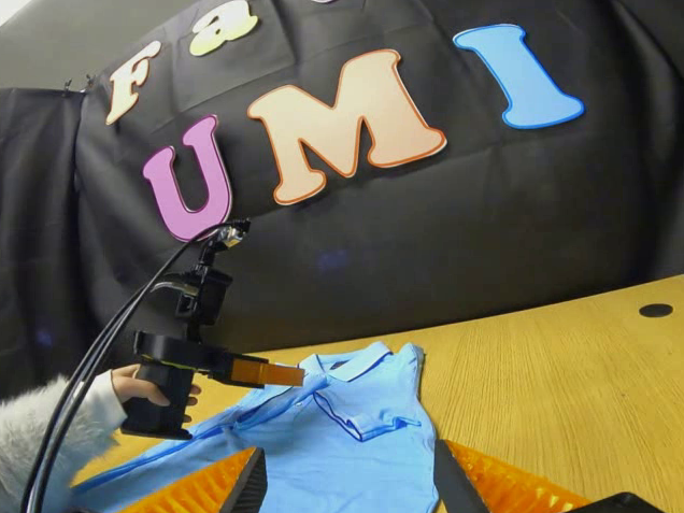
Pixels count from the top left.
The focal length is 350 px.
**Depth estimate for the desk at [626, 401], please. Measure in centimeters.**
Its depth is about 20.8 cm.

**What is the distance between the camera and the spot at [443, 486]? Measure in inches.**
Around 4.2 in.

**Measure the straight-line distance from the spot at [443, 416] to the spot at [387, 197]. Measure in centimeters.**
~46.2 cm

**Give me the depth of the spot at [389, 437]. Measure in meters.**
The depth is 0.294 m.

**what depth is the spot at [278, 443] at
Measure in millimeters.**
About 331 mm from the camera.

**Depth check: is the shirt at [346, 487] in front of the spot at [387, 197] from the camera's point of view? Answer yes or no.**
yes

